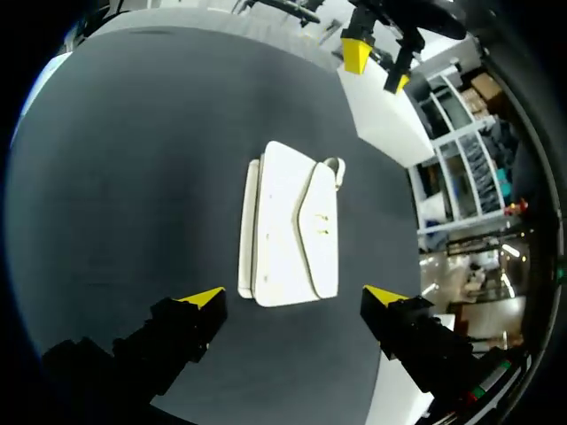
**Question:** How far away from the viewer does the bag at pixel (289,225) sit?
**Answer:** That's 22.1 centimetres.

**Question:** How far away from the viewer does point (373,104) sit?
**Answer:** That's 42.4 centimetres.

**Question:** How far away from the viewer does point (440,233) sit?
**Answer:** That's 191.0 centimetres.

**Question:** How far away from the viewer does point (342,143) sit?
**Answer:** That's 42.0 centimetres.

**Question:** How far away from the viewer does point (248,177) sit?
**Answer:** That's 26.5 centimetres.

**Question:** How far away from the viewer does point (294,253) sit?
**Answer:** That's 21.6 centimetres.

